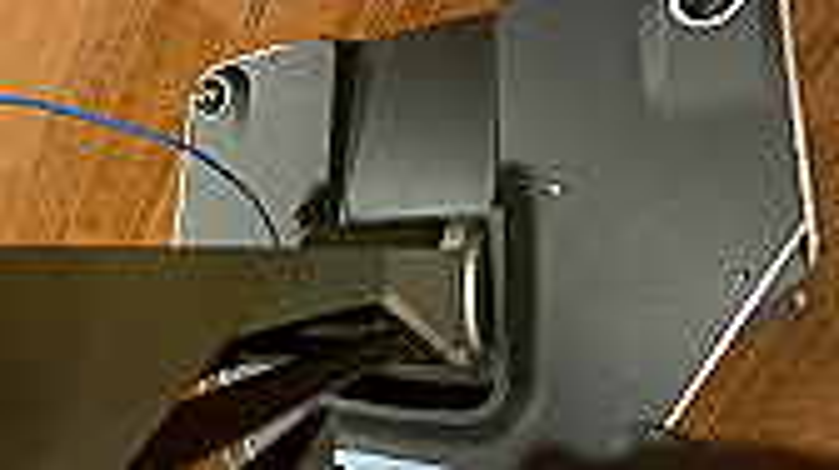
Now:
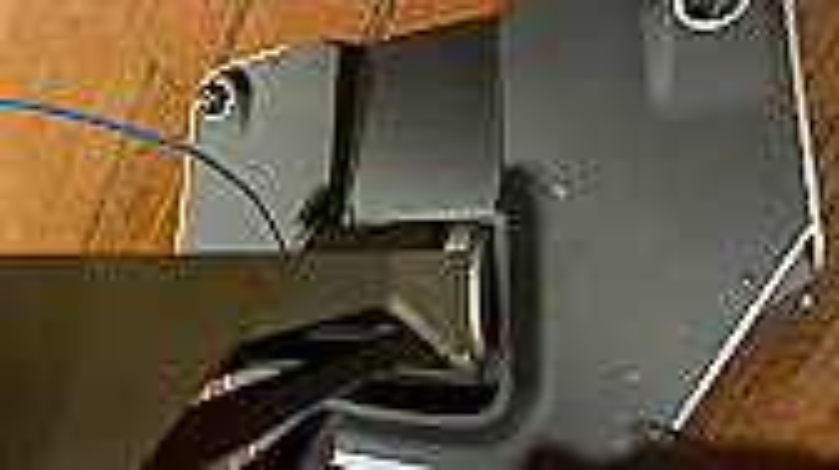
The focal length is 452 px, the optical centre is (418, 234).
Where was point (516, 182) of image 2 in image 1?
[512, 178]
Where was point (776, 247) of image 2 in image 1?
[771, 242]
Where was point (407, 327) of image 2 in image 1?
[401, 322]
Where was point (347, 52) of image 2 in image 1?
[343, 51]
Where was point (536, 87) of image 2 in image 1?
[533, 84]
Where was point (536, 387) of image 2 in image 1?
[532, 383]
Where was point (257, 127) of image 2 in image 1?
[253, 125]
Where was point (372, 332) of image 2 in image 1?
[367, 327]
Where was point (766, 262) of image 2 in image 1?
[761, 257]
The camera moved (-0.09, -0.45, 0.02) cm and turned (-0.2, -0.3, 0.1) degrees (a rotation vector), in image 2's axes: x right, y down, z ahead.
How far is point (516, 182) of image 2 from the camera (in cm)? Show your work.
In image 1: (512, 178)
Lens distortion: small
Corrected for the turn = (512, 178) rotated by (0.2, 0.3, -0.1) degrees = (514, 176)
Shift in y = 176 - 182 = -6 px, too small to triangulate
Depth by eye ≈ 40.1 cm
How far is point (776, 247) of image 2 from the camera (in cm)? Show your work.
In image 1: (771, 242)
Lens distortion: small
Corrected for the turn = (771, 242) rotated by (0.2, 0.3, -0.1) degrees = (775, 240)
Shift in y = 240 - 247 = -7 px, too small to triangulate
Depth by eye ≈ 33.1 cm
